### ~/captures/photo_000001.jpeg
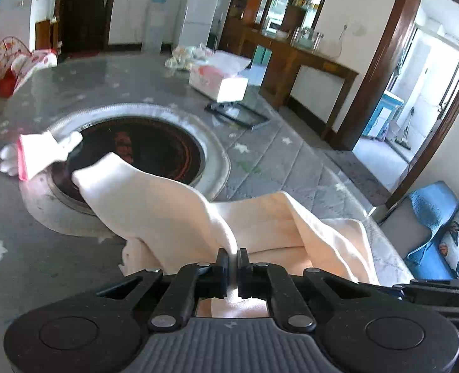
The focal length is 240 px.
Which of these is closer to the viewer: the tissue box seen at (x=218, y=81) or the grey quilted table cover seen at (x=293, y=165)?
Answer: The grey quilted table cover, I think.
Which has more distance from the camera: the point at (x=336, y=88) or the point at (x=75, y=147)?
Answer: The point at (x=336, y=88) is the farther one.
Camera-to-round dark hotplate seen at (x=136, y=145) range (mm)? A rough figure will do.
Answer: About 332 millimeters.
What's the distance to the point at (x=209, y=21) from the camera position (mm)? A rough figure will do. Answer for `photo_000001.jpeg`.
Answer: I'd estimate 3075 millimeters.
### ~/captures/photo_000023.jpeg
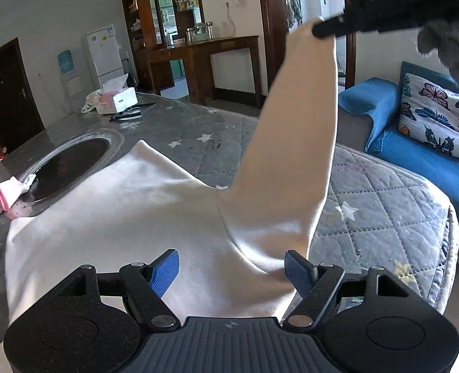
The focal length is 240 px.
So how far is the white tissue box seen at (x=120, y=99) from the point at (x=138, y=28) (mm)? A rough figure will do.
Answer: Close to 3989 millimeters.
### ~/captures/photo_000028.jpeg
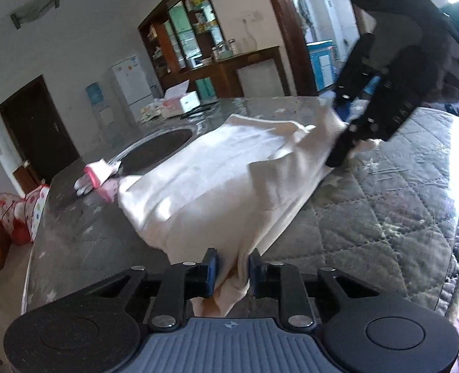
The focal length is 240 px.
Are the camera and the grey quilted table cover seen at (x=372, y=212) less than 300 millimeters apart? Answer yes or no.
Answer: yes
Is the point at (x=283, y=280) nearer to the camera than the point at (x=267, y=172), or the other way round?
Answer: That would be the point at (x=283, y=280).
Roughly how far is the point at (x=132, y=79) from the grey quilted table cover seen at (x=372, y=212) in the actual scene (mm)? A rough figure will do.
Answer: About 4286 millimeters.
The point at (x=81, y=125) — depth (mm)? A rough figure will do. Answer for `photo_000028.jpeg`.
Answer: About 3610 millimeters.
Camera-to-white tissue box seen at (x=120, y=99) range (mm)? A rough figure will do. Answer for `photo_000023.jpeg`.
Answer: Close to 595 millimeters.
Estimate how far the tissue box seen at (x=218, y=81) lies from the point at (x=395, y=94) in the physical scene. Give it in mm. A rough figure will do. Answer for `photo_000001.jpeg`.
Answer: Around 3662 millimeters, point to point.
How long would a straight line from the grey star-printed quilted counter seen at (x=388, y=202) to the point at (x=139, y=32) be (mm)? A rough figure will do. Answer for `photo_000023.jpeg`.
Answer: 4600 millimeters or so.
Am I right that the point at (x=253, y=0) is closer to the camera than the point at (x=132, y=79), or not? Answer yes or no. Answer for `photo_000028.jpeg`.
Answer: yes
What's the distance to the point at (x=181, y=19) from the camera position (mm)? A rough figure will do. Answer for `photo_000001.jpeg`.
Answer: 2996 millimeters.
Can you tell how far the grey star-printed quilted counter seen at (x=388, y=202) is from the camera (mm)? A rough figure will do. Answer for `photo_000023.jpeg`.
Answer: About 211 millimeters.
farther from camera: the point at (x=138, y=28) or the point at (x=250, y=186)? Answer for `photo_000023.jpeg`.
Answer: The point at (x=138, y=28) lies farther out.
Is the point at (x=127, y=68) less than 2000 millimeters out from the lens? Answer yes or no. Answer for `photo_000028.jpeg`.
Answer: no
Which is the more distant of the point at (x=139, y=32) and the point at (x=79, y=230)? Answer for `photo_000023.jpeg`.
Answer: The point at (x=139, y=32) is farther.
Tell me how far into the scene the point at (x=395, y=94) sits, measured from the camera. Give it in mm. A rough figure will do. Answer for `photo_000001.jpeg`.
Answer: It's roughly 2759 millimeters from the lens.
